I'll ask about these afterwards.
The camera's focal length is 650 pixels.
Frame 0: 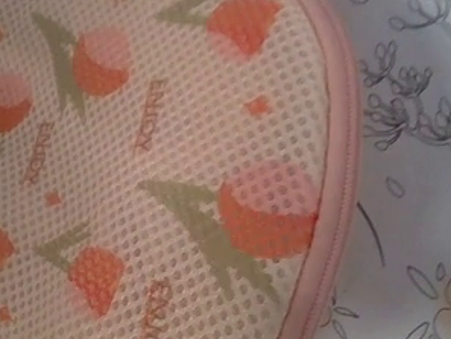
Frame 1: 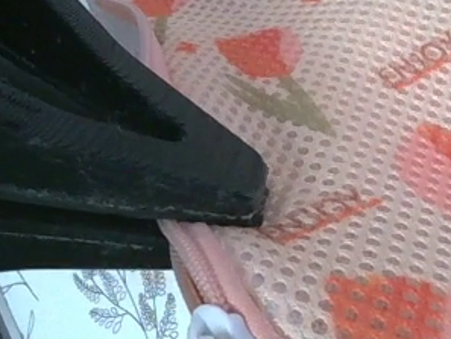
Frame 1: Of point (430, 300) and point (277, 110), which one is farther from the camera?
Depth comparison of point (277, 110) and point (430, 300): the farther is point (277, 110).
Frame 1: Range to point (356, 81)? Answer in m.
The camera's distance to point (356, 81) comes out to 0.133 m.
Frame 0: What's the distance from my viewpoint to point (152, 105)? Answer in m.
Point (152, 105) has a depth from the camera of 0.180 m.
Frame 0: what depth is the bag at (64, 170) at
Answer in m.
The scene depth at the bag at (64, 170) is 0.190 m.
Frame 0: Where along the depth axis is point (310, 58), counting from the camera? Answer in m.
Point (310, 58) is at a depth of 0.157 m.
